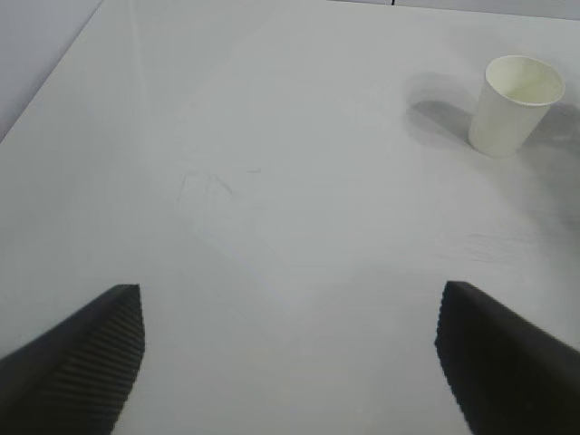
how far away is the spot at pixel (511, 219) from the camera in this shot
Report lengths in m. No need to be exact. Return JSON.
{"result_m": 0.46}
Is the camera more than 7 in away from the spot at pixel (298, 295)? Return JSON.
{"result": true}
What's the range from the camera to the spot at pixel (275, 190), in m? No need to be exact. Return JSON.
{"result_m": 0.48}
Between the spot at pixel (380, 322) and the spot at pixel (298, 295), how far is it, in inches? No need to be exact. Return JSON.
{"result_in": 3}
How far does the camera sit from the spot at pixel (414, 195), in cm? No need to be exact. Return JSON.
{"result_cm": 48}
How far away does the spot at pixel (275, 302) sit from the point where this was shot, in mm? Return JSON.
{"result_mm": 402}
